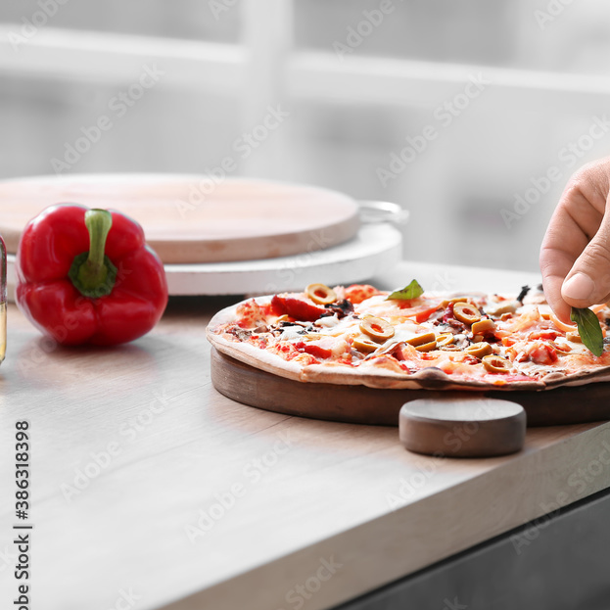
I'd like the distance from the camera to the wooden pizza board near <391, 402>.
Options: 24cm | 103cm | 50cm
103cm
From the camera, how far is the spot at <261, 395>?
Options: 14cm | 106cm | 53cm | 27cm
106cm
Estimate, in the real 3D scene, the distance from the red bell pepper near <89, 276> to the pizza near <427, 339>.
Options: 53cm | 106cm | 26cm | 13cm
26cm
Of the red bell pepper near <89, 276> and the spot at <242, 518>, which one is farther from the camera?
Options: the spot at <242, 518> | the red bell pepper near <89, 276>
the red bell pepper near <89, 276>
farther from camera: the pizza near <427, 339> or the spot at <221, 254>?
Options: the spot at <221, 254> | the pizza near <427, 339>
the spot at <221, 254>
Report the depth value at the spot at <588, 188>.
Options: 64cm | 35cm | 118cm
118cm
